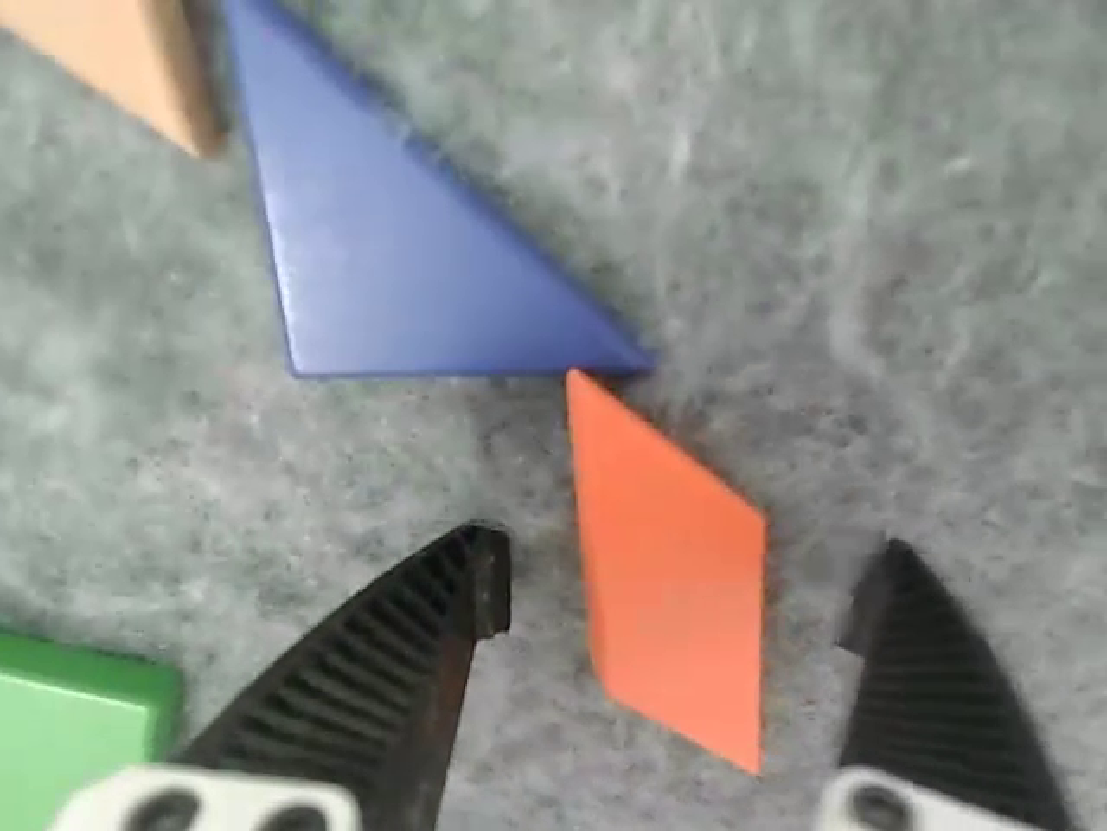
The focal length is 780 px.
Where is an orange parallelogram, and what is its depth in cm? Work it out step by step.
Location: (666, 565)
Endpoints: (584, 579), (765, 563)
Size in pixels = √((765 − 584)² + (579 − 563)²) = 182 px
Physical size ≈ 2.6 cm
Distance = focal length × physical size ÷ size in pixels = 780 × 2.6 ÷ 182 = 11.1 cm
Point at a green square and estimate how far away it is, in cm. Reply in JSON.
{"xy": [71, 726], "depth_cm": 11.9}
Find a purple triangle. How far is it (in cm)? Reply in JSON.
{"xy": [388, 262], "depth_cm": 9.8}
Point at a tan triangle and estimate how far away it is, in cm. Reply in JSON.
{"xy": [128, 59], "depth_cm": 8.9}
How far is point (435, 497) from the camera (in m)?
0.117
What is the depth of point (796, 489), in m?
0.117
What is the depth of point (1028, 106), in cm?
9.8
